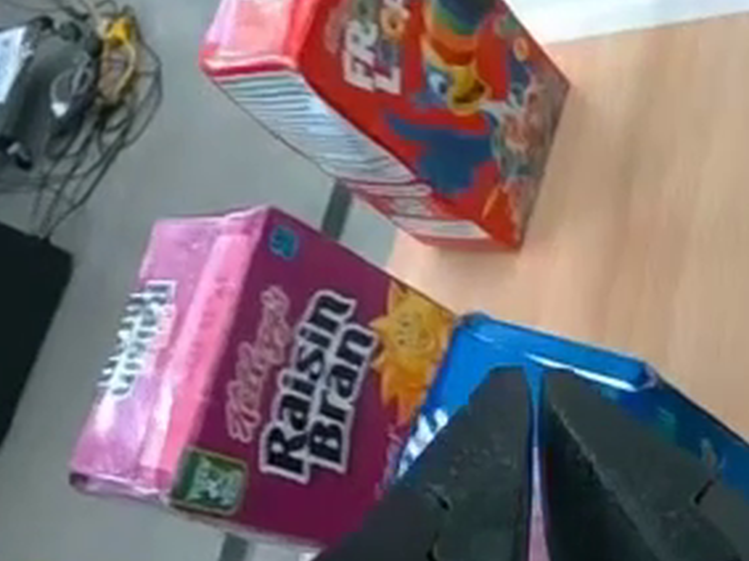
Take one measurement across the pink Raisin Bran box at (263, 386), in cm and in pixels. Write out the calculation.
True size: about 7.0 cm
Edge pixels: (214, 522), (319, 234)
Size in pixels = sqrt((319 - 214)^2 + (522 - 234)^2) = 307 px
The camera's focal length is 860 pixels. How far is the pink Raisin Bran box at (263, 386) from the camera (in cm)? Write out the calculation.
Depth = focal length * true size / size in pixels = 860 * 7.0 / 307 = 19.6 cm
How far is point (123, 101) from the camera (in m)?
2.540
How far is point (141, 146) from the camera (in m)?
2.368
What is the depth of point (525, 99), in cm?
29.9
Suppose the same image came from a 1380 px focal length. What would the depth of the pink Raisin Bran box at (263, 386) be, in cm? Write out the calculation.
Depth = focal length * true size / size in pixels = 1380 * 7.0 / 307 = 31.5 cm
